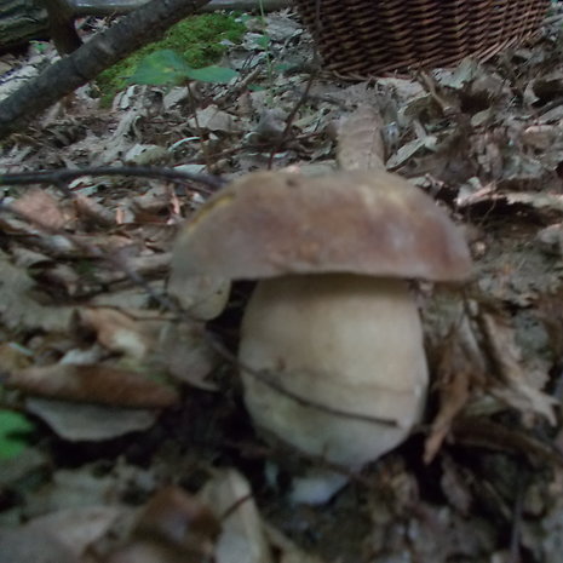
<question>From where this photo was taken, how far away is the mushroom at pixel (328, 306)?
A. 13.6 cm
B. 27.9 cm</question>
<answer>B</answer>
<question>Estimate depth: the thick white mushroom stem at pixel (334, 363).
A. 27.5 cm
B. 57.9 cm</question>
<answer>A</answer>
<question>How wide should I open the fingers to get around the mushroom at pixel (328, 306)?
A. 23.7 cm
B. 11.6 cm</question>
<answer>B</answer>
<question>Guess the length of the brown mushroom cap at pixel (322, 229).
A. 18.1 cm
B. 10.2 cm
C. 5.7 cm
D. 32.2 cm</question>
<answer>B</answer>
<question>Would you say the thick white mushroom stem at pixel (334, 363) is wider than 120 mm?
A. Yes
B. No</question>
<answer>B</answer>
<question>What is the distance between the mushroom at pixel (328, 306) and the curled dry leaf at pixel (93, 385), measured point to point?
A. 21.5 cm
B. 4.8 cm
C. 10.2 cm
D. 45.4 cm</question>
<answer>C</answer>
